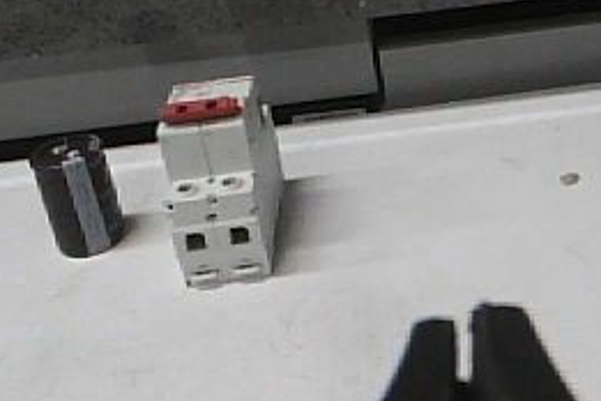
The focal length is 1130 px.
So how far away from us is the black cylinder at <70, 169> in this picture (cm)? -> 47.4 centimetres
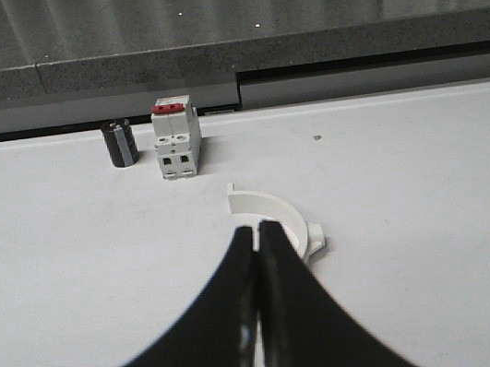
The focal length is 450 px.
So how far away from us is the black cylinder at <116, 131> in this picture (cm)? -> 47.4 centimetres
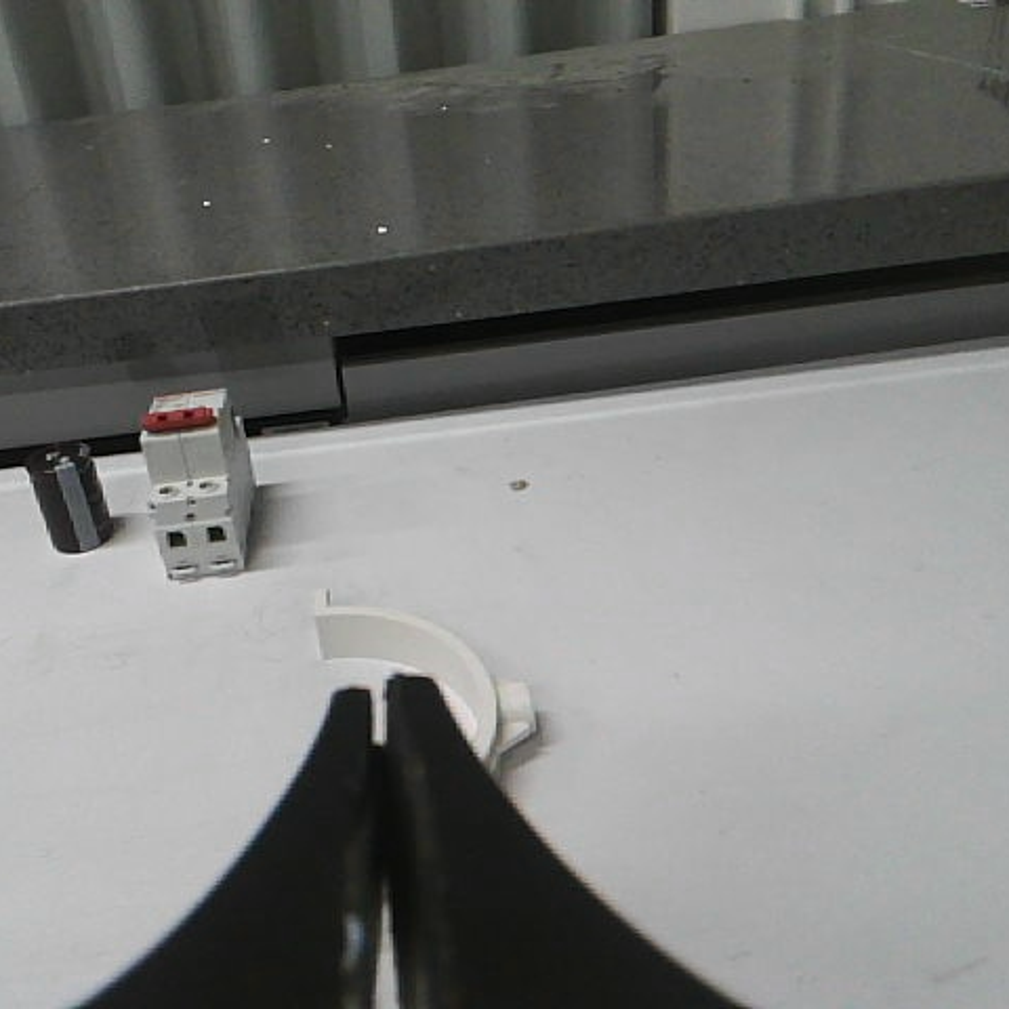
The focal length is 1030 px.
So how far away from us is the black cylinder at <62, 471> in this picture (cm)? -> 47.3 centimetres
